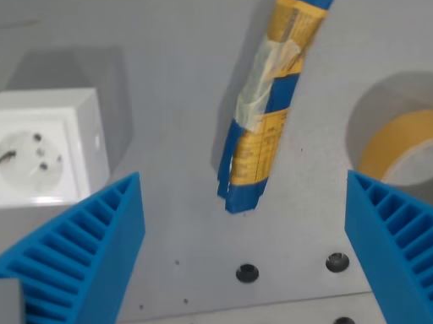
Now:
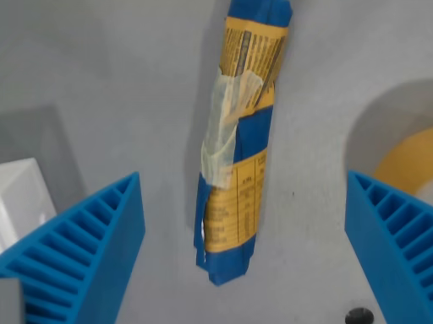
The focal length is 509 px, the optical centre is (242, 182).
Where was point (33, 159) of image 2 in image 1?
[94, 89]
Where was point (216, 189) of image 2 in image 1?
[247, 132]
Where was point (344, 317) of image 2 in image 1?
[325, 260]
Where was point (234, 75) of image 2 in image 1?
[280, 41]
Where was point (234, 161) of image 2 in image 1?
[265, 112]
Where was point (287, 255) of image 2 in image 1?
[287, 200]
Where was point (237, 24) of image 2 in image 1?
[287, 2]
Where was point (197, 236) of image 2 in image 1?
[223, 170]
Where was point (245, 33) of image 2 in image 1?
[294, 9]
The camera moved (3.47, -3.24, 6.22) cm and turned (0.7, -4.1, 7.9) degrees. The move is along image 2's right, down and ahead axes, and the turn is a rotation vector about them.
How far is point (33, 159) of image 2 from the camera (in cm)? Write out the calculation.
In image 1: (94, 89)
Lens distortion: small
With the camera's turn undone = (94, 89) rotated by (-0.7, 4.1, -7.9) degrees = (122, 115)
Parallax in x = 122 - 33 = 89 px
Pixels from centre = 122 - 242 = -120 px
Depth = (focal length * move right - pixels from centre * move ahead) / parallax = (509 * 3.47 - (-120) * 6.22) / 89 = (1766.23 - (-746.4)) / 89 = 2512.63 / 89 = 28.2 cm
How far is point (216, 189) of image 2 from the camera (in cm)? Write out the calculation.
In image 1: (247, 132)
Lens distortion: small
With the camera's turn undone = (247, 132) rotated by (-0.7, 4.1, -7.9) degrees = (277, 135)
Parallax in x = 277 - 216 = 61 px
Pixels from centre = 277 - 242 = 35 px
Depth = (focal length * move right - pixels from centre * move ahead) / parallax = (509 * 3.47 - 35 * 6.22) / 61 = (1766.23 - 217.7) / 61 = 1548.53 / 61 = 25.4 cm
